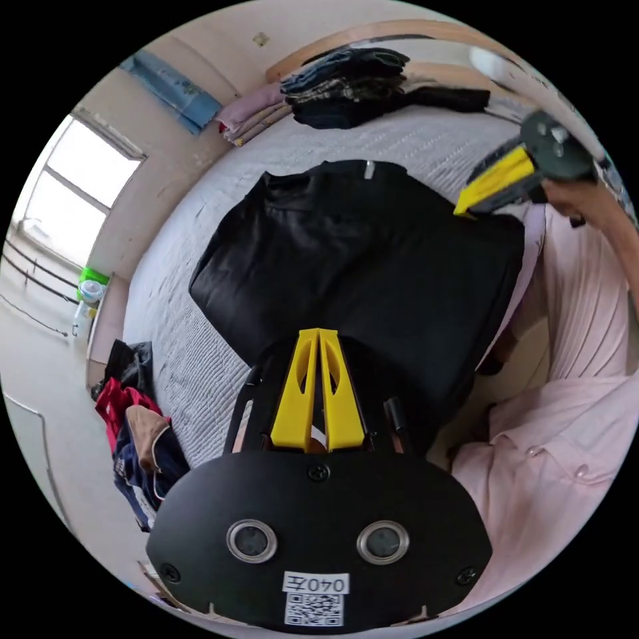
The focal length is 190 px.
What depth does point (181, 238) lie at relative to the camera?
76.1 cm

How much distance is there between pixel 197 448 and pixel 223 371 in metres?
0.193

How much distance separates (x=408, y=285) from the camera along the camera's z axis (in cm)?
19.5

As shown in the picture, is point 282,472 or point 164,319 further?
point 164,319

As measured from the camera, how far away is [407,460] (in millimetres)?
47

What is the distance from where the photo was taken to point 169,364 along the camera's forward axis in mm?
426

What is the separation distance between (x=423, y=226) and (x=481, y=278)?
10.0cm

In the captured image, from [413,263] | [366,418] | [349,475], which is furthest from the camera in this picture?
[413,263]

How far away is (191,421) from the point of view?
315mm

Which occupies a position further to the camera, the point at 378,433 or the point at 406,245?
the point at 406,245

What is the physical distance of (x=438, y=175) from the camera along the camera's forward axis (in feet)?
0.781

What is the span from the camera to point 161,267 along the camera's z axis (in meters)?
0.801

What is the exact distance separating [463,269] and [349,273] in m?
0.137

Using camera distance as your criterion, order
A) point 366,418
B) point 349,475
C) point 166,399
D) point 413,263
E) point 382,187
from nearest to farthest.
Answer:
point 349,475
point 366,418
point 413,263
point 382,187
point 166,399

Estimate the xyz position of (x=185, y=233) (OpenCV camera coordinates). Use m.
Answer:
(-0.725, -0.488, 0.754)

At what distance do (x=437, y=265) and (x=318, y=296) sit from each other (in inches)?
5.85

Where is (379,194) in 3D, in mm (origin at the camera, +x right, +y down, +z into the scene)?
(88, -202, 240)

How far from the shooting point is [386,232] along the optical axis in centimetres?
22.3

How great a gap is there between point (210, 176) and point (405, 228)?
5.703 feet

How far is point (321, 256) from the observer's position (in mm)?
247

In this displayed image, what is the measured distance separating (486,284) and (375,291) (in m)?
0.130

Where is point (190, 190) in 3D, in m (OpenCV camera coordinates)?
(-1.390, -1.420, 1.340)

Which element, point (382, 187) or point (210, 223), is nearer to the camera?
point (382, 187)
